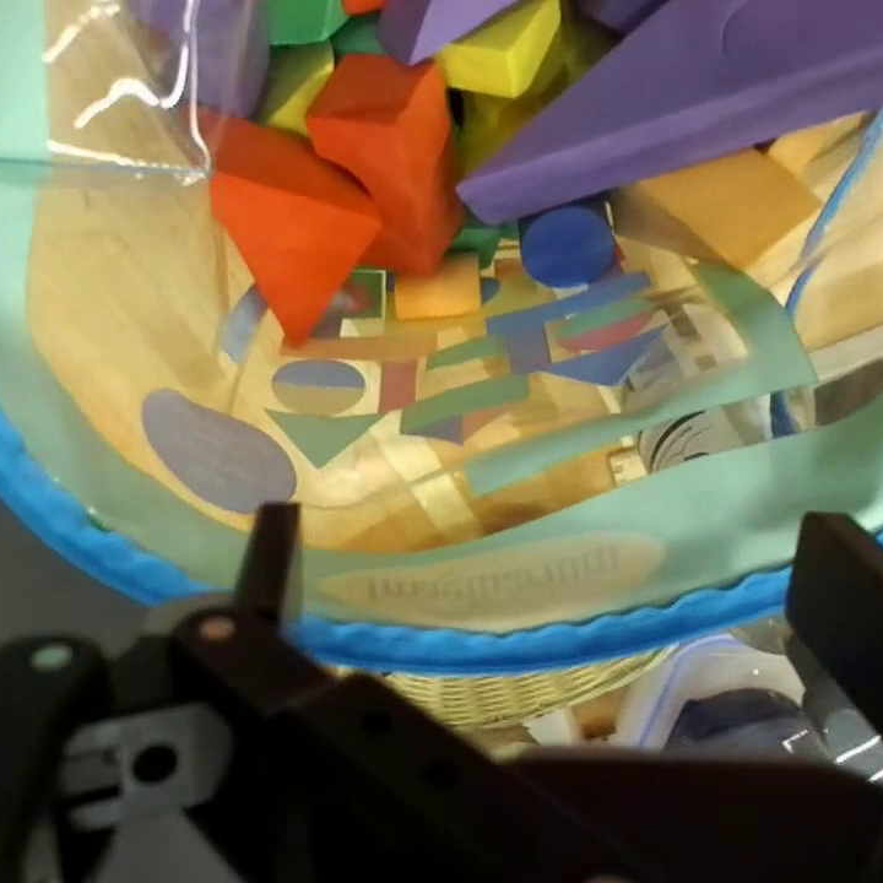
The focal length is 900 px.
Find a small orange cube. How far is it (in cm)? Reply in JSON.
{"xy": [437, 291], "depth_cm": 38.6}
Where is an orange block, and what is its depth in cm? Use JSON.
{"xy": [727, 206], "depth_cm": 32.3}
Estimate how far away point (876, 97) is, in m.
0.293
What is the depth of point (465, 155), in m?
0.352
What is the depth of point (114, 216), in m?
0.247
